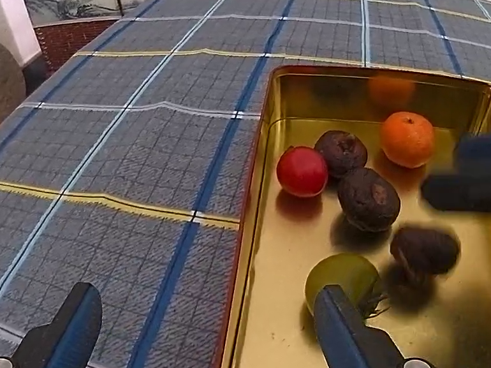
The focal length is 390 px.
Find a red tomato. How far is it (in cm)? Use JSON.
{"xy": [301, 170], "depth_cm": 22.5}
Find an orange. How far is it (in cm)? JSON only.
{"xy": [407, 136], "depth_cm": 23.0}
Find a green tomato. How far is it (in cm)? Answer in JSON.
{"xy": [351, 271], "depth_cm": 16.5}
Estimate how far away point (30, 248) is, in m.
0.242
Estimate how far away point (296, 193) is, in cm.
23.0
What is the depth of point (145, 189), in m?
0.268
